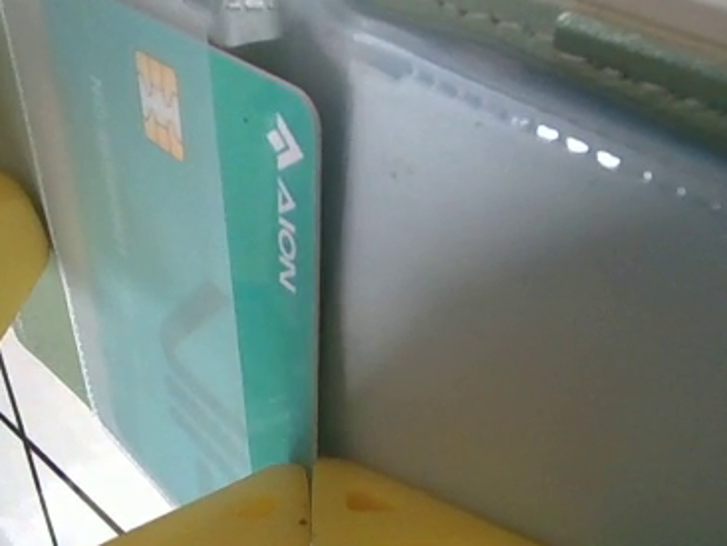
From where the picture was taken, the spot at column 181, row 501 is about 128 mm away.
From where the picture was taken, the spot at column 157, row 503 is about 158 mm away.
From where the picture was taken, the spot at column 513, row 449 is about 75 mm away.
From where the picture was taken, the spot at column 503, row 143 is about 61 mm away.
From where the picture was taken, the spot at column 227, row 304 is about 90 mm away.
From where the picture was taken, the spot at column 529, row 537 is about 79 mm away.
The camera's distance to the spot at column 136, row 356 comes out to 118 mm.
